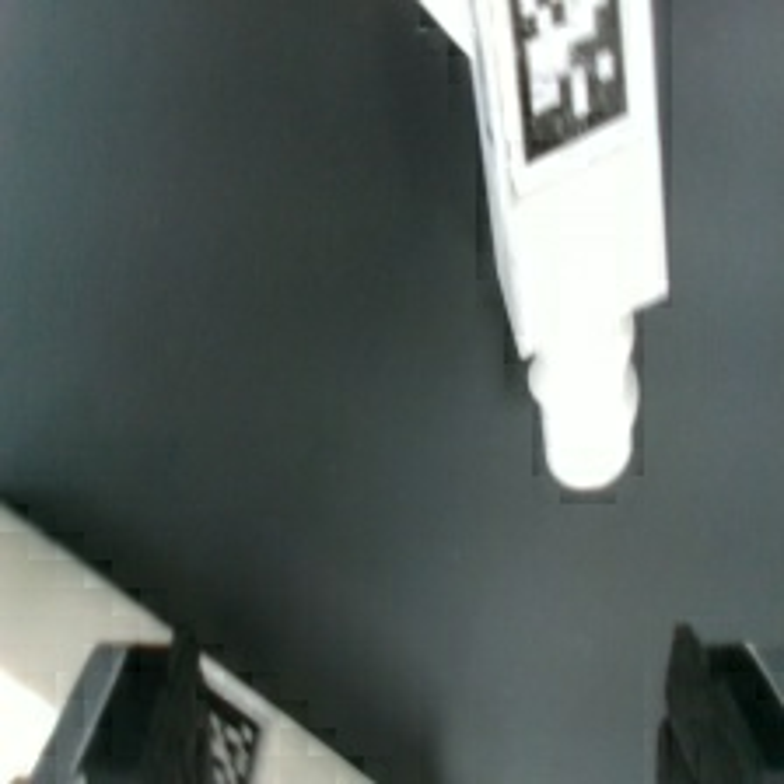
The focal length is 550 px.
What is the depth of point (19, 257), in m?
0.144
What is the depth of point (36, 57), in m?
0.133
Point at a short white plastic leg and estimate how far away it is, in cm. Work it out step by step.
Location: (582, 383)
Opposite edges: (543, 408), (633, 399)
Span in the image = sqrt((633 - 543)**2 + (408 - 399)**2) = 90 px
Physical span ~ 2.1 cm
Depth = focal length * physical span / span in the image = 550 * 2.1 / 90 = 12.8 cm
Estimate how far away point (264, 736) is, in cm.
17.5
